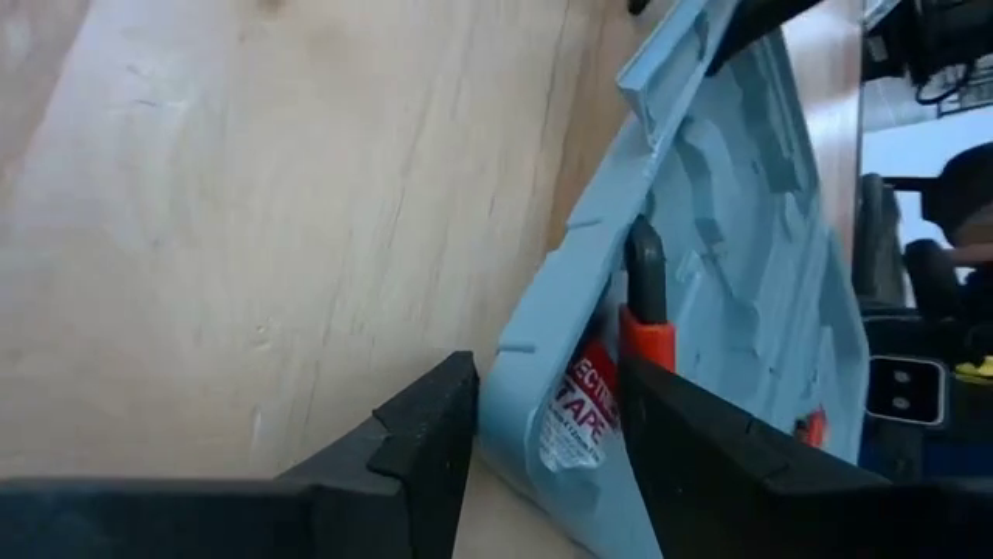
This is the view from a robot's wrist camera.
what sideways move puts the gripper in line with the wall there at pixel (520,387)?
Around 0.6 cm to the left.
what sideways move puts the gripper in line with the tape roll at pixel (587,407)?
Around 0.9 cm to the right.
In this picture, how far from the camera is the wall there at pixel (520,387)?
It's 9.3 cm away.
